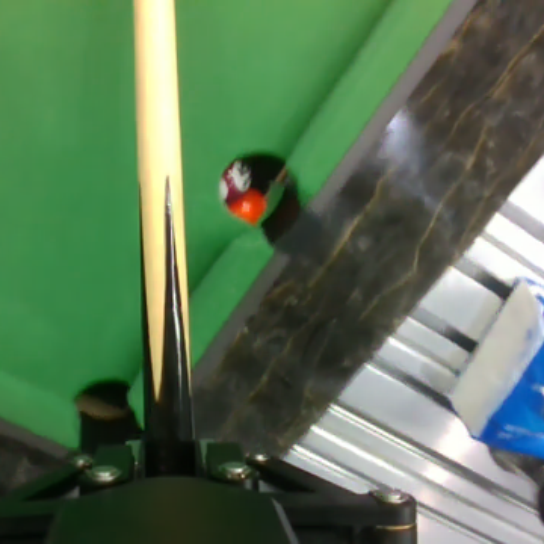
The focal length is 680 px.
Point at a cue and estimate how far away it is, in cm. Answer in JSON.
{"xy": [168, 408], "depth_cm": 16.1}
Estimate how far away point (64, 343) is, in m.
0.344
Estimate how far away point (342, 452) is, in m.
0.457
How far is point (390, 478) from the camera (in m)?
0.471
